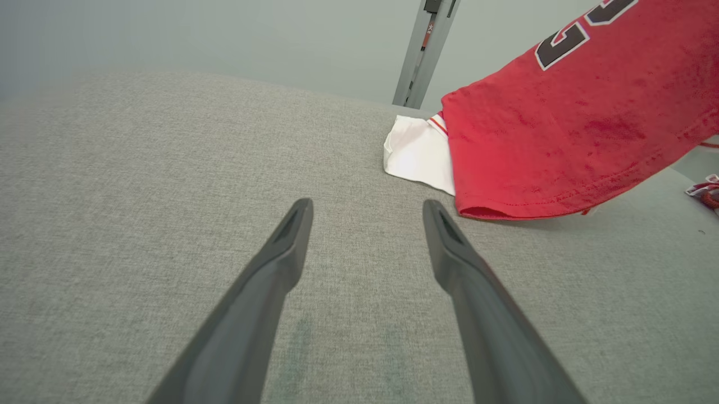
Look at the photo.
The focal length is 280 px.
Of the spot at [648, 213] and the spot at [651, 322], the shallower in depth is the spot at [651, 322].
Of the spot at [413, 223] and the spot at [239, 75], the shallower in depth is the spot at [413, 223].
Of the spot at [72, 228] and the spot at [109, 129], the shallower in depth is the spot at [72, 228].
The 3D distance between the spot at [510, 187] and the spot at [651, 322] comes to 142 millimetres.
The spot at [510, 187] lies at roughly 238 millimetres from the camera.
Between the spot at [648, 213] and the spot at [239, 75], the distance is 755 millimetres.
